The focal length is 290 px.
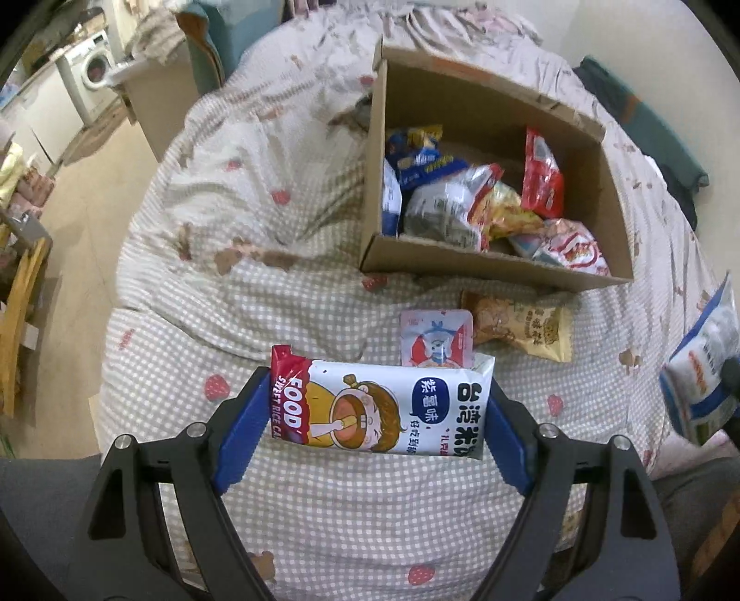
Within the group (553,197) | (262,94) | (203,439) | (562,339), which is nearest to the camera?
(203,439)

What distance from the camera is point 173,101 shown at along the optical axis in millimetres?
463

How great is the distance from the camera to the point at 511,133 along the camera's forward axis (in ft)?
0.853

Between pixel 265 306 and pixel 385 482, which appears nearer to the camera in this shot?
pixel 385 482

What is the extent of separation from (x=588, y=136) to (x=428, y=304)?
0.947 ft

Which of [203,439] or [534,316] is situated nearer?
[203,439]

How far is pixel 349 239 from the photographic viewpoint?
25.7cm

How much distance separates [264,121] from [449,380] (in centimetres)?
39.4

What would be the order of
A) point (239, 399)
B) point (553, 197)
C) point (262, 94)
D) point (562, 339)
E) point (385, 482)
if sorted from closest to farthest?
point (239, 399) < point (385, 482) < point (562, 339) < point (553, 197) < point (262, 94)

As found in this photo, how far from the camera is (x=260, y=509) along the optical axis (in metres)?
0.139

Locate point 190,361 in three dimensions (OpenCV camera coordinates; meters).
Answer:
(-0.142, 0.051, 0.188)

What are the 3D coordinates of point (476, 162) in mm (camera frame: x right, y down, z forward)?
(125, -160, 298)

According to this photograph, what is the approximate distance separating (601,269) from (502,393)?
24.9cm

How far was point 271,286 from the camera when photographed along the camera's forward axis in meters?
0.209

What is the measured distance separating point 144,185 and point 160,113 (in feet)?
1.977

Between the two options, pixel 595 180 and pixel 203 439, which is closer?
pixel 203 439

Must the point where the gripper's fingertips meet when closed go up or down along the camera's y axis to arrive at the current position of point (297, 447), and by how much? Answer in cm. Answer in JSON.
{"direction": "down", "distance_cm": 7.5}

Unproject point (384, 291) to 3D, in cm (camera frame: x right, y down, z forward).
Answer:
(1.1, -0.4, 23.0)

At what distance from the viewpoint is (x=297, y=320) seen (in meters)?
0.209

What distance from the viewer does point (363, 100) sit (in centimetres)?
33.7

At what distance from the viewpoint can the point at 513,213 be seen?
9.70 inches

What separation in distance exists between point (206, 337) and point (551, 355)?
0.275 m

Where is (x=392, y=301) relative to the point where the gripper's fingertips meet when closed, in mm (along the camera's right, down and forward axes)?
(17, -31, 98)

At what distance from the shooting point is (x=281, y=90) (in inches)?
13.65

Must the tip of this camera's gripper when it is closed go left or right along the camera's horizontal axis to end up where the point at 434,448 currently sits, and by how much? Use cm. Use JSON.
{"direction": "right", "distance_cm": 2.3}

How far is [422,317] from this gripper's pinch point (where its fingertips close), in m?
0.105

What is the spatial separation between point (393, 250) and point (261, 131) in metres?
0.276
